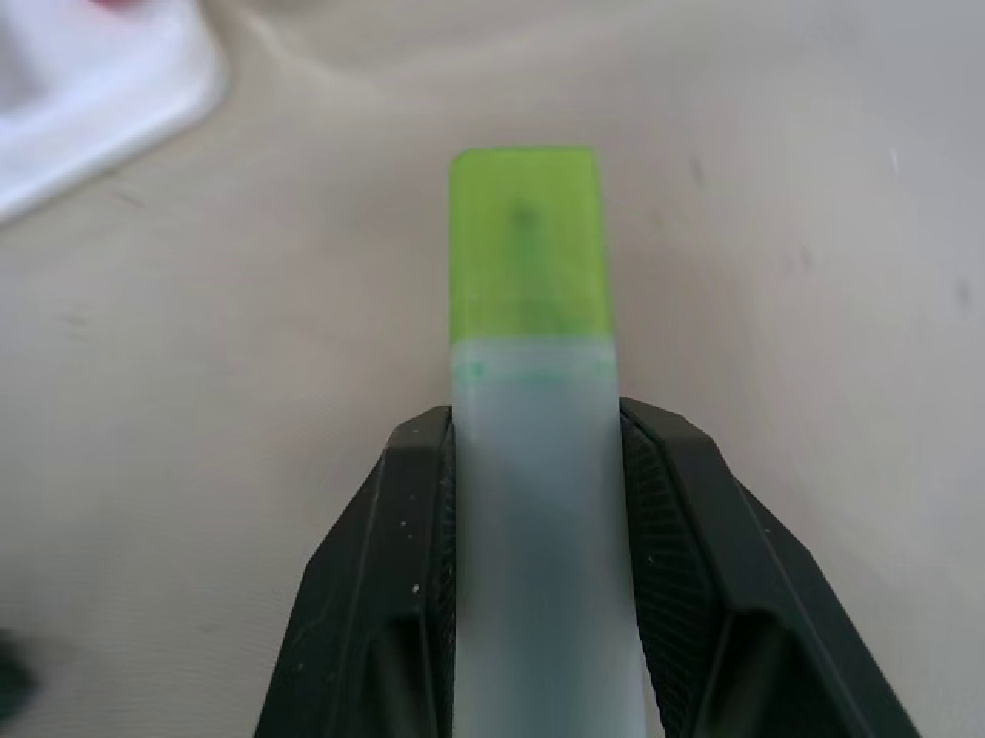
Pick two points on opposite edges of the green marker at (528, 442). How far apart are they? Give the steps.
Real size ≈ 2.3 cm
Edge pixels: (455, 443), (620, 442)
Size in pixels = √((620 − 455)² + (443 − 442)²) = 165 px
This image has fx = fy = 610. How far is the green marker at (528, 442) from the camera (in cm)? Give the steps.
Depth = focal length × real size / size in pixels = 610 × 2.3 / 165 = 8.5 cm
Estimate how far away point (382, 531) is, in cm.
6.5
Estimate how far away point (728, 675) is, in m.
0.060
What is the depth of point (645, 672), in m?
0.080
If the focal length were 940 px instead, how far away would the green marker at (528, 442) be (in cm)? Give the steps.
Depth = focal length × real size / size in pixels = 940 × 2.3 / 165 = 13.1 cm
